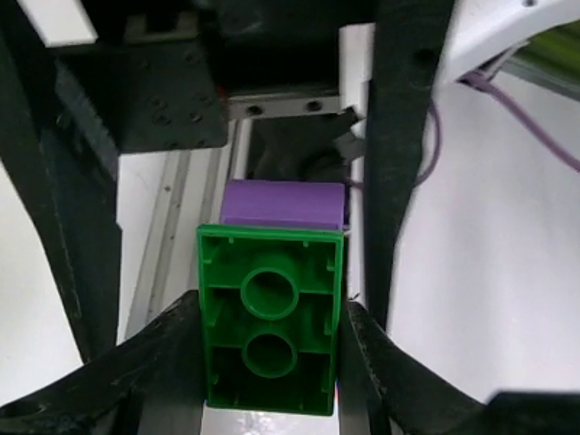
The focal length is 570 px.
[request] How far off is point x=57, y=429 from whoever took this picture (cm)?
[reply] 6.0
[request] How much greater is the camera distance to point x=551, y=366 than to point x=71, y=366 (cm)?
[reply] 16.9
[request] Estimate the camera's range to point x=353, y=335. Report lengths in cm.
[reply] 11.3
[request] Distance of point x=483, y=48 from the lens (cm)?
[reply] 40.5
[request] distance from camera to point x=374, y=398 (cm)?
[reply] 8.1
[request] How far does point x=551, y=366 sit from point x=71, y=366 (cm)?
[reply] 47.5
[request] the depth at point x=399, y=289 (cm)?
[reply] 56.7
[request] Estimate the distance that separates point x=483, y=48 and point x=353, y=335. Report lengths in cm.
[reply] 34.8
